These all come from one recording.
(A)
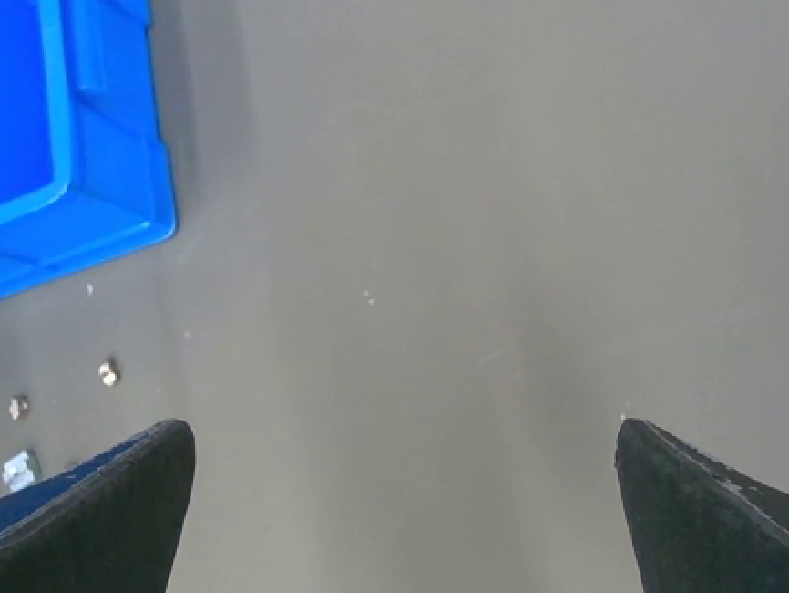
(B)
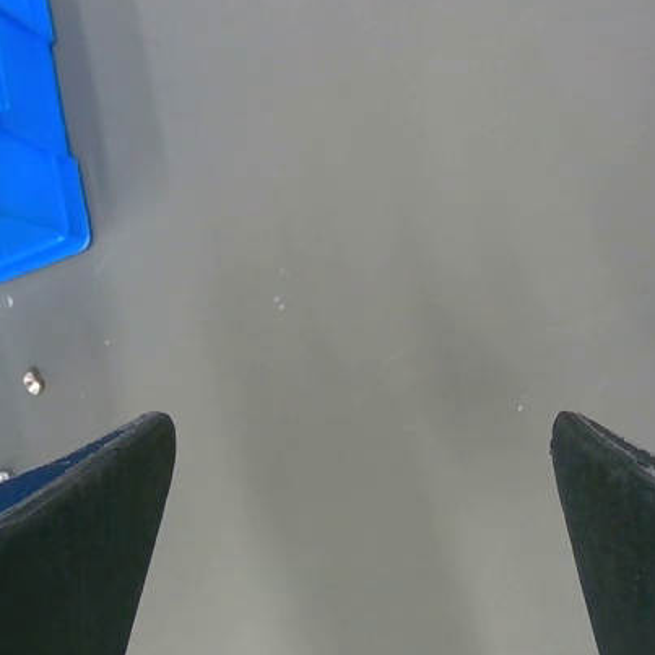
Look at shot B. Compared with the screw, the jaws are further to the right in the image.
